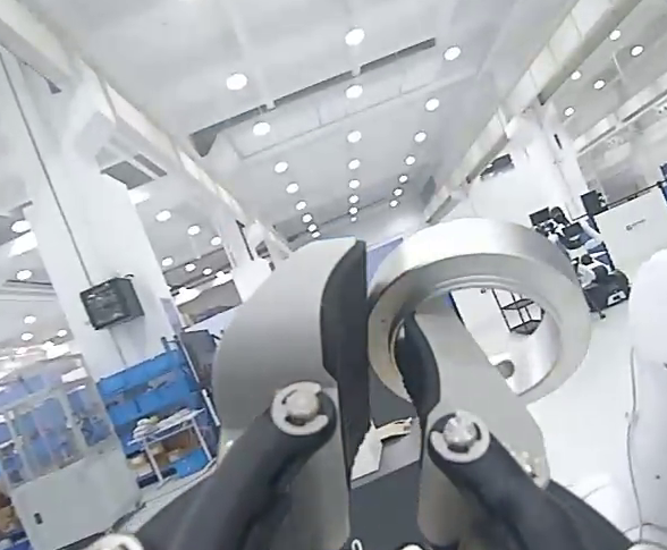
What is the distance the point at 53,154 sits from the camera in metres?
5.785

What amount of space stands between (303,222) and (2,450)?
4.825 metres

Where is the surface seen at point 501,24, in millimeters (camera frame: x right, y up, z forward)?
(2387, 3563, 7615)

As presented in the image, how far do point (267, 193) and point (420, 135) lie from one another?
2509mm

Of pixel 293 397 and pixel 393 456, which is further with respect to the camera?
pixel 393 456

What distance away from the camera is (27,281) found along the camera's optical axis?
7.440m

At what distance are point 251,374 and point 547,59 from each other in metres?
8.923

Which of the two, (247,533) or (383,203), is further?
(383,203)

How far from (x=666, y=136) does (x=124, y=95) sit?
7.238 meters

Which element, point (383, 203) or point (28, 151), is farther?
point (383, 203)

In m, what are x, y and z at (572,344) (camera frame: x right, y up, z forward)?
(0.057, -0.016, 0.125)

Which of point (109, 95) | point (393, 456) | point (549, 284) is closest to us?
point (549, 284)

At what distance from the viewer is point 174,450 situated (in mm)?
6767

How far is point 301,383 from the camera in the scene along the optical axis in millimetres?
93

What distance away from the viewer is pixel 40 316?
7.423 metres

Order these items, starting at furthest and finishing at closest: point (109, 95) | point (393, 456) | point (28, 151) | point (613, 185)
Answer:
point (613, 185)
point (109, 95)
point (28, 151)
point (393, 456)

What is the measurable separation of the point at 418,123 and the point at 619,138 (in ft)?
9.788

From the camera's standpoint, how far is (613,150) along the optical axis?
7745 mm

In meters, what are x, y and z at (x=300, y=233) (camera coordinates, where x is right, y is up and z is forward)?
(-0.501, 0.638, 8.455)

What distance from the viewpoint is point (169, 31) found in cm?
590.8

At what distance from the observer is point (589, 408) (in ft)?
11.621

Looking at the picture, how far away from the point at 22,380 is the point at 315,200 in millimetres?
4542

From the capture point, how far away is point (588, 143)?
25.578 feet
